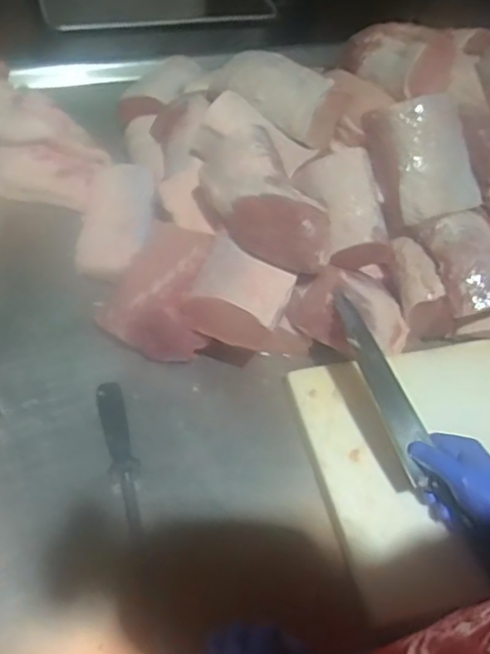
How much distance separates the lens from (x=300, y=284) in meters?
0.759

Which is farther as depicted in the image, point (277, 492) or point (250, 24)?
point (250, 24)

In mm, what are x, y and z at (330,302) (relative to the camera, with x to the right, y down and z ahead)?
(102, -29, 739)

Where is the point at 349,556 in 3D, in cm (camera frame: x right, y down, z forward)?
(11.0, 24.4, 65.5)

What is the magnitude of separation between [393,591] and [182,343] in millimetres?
368

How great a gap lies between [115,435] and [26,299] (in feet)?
0.810

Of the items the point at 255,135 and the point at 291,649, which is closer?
the point at 291,649

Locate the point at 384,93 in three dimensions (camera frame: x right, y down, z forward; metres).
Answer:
(0.185, -0.311, 0.837)

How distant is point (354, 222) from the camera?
74.6 cm

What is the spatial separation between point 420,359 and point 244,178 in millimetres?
328

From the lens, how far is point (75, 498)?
0.662 meters

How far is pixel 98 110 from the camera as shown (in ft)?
3.343

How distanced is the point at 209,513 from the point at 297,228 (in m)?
0.336

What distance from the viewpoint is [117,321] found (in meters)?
0.767

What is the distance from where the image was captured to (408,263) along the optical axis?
2.641 feet

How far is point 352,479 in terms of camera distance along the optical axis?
2.309 feet

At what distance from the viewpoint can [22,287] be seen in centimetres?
82.6

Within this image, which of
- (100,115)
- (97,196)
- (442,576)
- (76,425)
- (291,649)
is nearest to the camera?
(291,649)

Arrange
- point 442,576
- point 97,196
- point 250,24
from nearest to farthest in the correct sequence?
point 442,576
point 97,196
point 250,24

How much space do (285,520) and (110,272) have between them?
414mm

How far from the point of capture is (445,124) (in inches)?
30.94

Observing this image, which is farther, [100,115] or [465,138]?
[100,115]

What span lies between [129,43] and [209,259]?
1195 mm
